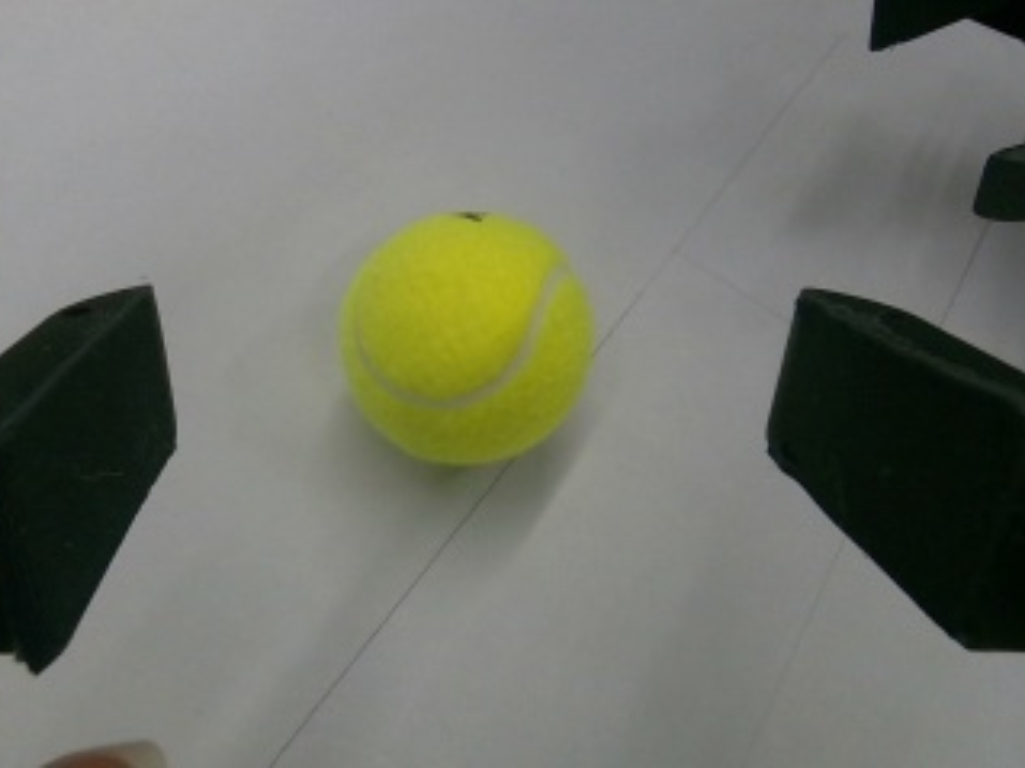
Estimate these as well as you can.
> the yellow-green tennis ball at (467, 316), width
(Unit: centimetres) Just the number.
6.0
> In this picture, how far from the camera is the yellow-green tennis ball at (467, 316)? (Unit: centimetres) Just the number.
15.5
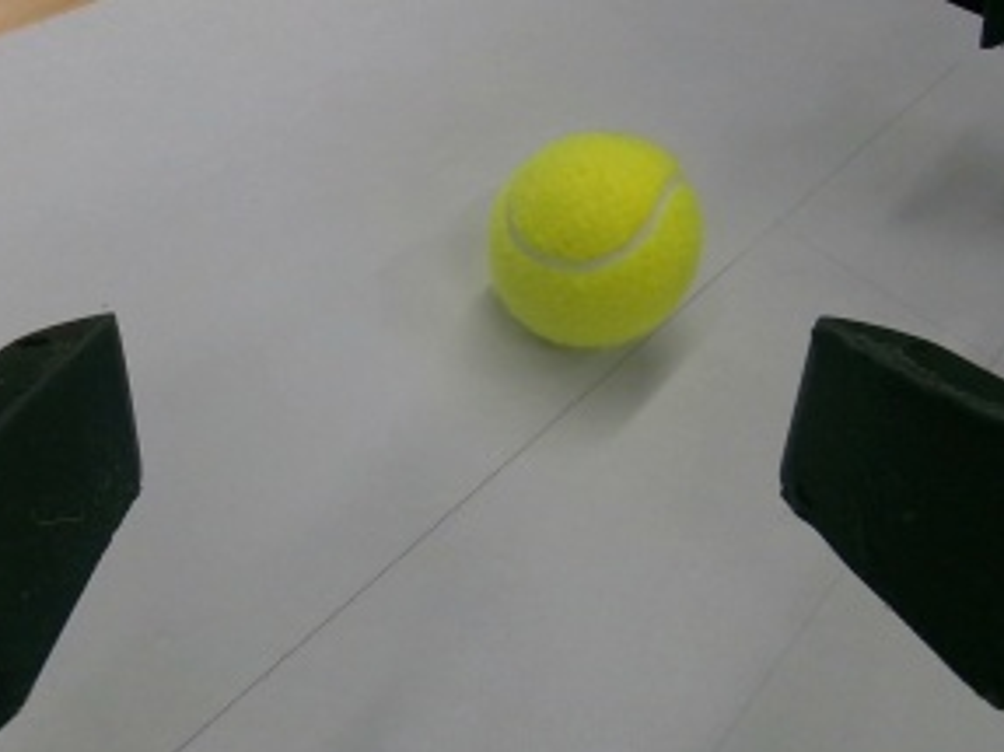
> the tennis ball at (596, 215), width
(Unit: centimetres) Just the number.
6.2
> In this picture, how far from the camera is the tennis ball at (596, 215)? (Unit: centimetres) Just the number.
21.0
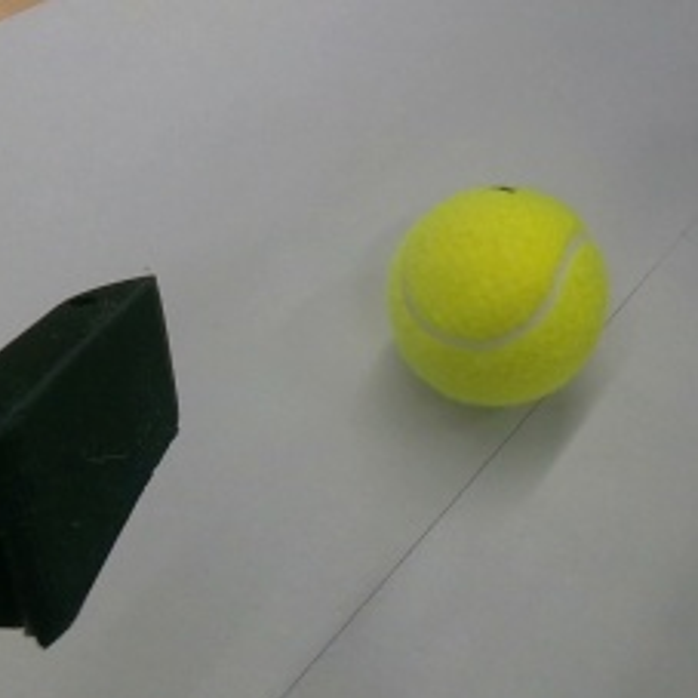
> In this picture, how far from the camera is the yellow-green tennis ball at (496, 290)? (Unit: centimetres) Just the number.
17.3
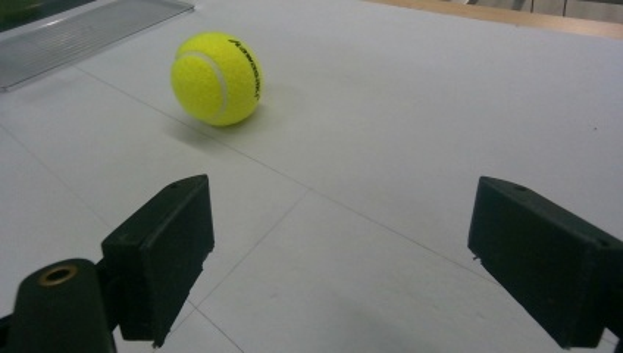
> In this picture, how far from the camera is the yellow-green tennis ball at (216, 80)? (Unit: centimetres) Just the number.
21.2
